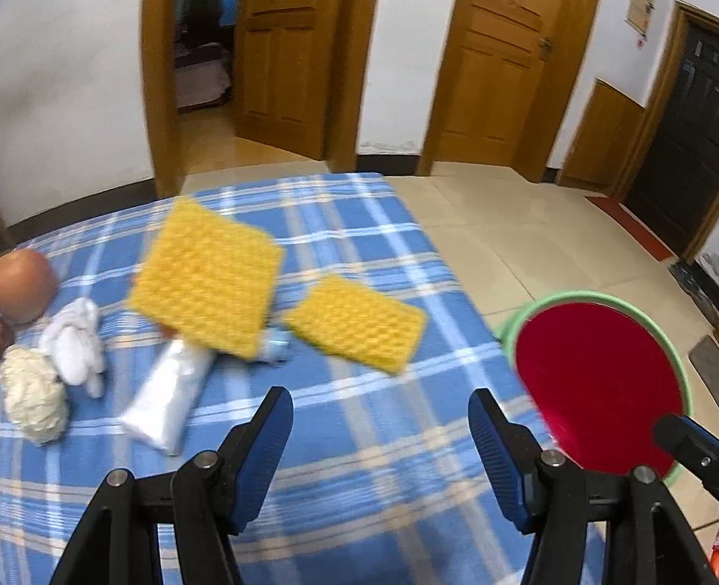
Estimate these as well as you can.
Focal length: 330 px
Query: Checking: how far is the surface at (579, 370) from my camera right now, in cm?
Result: About 36.4 centimetres from the camera.
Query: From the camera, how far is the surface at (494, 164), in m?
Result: Looks like 2.054 metres.
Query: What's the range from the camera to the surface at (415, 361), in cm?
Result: Approximately 21.7 centimetres.
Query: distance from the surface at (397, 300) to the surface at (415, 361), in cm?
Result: It's about 5.5 centimetres.
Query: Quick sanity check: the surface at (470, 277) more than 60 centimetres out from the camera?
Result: yep
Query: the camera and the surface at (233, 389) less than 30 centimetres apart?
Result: yep
